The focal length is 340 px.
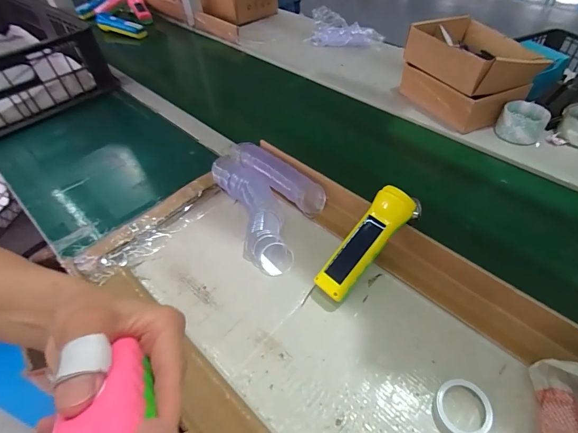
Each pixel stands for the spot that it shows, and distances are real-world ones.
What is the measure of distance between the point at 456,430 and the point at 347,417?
0.106m

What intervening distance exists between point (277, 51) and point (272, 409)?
0.907m

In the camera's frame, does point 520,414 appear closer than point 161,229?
Yes

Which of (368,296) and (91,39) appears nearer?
(368,296)

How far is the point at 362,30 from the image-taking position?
0.969m

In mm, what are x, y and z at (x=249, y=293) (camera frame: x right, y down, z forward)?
(-50, 103, 450)

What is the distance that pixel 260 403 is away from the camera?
359 mm

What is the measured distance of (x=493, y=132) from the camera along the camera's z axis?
65.3 centimetres

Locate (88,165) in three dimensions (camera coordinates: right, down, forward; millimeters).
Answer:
(-374, -95, 668)

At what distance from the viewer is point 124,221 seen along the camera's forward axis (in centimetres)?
55.6

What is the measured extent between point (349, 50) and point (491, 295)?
0.855m

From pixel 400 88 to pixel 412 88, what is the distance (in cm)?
4.1

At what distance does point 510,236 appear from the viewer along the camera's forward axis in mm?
502

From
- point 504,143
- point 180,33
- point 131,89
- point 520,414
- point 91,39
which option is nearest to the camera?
point 520,414

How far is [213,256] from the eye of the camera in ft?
1.622

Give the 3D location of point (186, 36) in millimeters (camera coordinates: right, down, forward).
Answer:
(-342, -609, 1171)

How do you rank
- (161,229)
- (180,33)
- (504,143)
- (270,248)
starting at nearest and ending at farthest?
(270,248)
(161,229)
(504,143)
(180,33)

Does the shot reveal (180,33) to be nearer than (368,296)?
No

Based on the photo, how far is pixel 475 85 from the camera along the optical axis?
0.592 m

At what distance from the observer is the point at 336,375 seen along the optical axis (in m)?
0.367

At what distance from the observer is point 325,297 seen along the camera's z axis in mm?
427

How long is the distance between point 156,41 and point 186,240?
0.973 metres

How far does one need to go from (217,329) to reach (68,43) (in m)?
0.726
